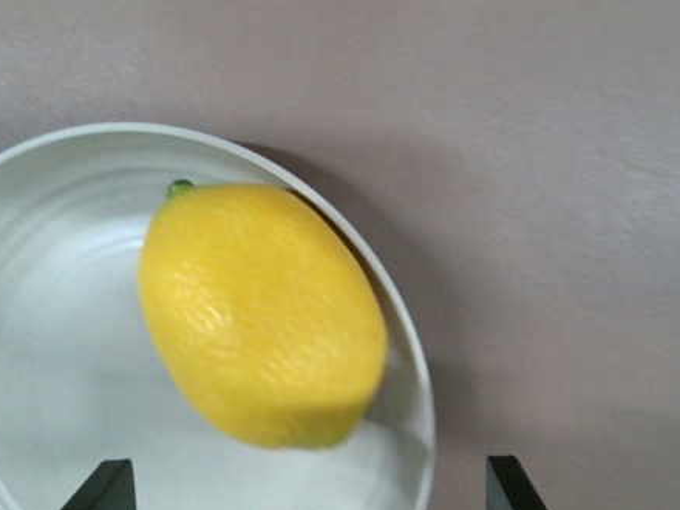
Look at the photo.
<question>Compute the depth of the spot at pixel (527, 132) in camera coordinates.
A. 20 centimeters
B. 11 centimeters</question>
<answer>A.</answer>
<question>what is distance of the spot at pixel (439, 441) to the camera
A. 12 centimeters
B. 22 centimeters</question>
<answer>B.</answer>
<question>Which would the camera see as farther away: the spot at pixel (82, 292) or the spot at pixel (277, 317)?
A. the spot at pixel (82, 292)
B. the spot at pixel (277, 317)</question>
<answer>A.</answer>
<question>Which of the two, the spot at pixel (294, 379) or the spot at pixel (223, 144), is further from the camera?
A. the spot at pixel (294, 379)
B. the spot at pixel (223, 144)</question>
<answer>B.</answer>
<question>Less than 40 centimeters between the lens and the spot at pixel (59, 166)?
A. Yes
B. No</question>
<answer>A.</answer>
